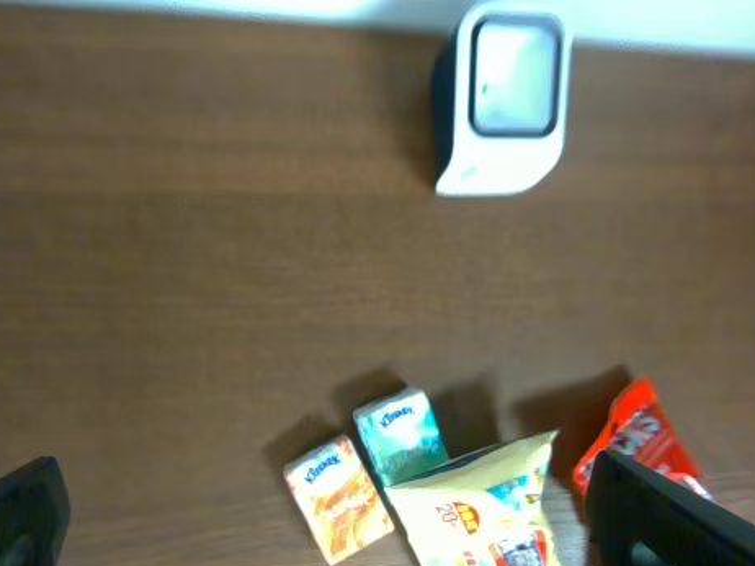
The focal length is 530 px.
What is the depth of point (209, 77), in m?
0.424
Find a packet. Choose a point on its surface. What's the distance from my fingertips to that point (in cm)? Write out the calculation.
Where the fingertips would meet: at (326, 483), depth: about 9.5 cm
Packet: at (469, 512), depth: about 37.0 cm
Ahead = object depth - fingertip depth = 37.0 - 9.5 = 27.5 cm
Right of the fingertips: about 9.8 cm
Down from the fingertips: about 11.8 cm
Total distance = sqrt(ahead^2 + right^2 + down^2) = sqrt(27.5^2 + 9.8^2 + 11.8^2) = 31.5 cm
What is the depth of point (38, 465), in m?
0.088
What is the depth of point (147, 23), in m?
0.421
